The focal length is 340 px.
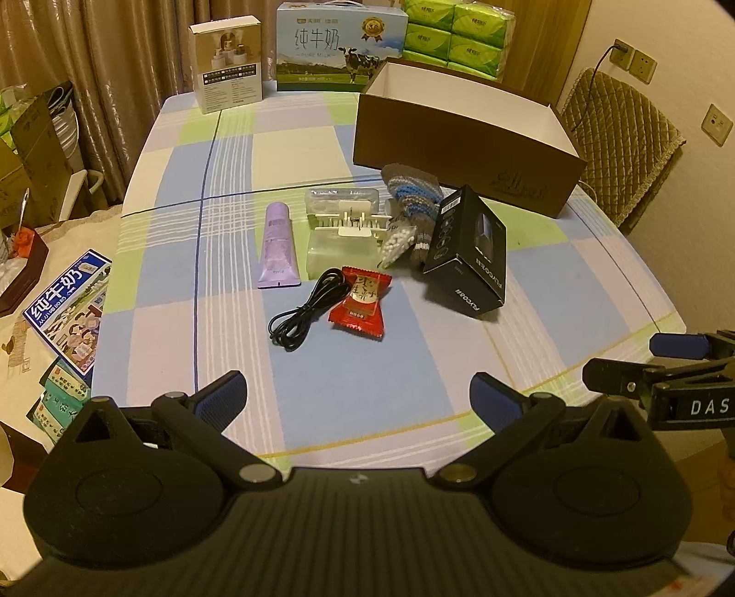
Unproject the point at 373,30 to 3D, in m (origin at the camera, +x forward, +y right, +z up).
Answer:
(0.553, 0.029, 0.539)

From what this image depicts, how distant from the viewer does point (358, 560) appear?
0.040m

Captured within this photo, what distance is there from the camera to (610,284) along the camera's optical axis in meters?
0.396

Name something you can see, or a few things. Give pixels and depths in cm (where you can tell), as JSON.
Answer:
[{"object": "knitted cloth", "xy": [410, 193], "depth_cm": 36.4}, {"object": "milk carton box", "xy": [340, 46], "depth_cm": 58.0}, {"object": "padded chair", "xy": [616, 137], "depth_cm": 72.7}, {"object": "black FLYCO box", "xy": [468, 256], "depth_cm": 29.5}, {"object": "open brown box", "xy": [464, 152], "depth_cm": 43.2}, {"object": "black cable", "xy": [305, 310]}]

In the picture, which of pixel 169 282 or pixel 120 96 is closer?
pixel 169 282

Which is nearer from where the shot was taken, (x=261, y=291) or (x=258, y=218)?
(x=261, y=291)

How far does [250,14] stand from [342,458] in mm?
1614

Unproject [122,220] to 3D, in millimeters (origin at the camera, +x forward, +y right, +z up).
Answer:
(391, -331, 101)

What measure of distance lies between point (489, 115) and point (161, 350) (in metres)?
0.678

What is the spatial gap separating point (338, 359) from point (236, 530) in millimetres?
259

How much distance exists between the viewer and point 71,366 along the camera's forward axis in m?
0.392

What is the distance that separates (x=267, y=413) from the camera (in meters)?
0.264

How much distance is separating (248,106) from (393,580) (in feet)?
2.432

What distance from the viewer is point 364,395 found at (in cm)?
28.2

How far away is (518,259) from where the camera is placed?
406 mm

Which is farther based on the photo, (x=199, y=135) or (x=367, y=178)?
(x=199, y=135)

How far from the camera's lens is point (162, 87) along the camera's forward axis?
117.7 cm

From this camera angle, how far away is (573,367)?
31.2 cm
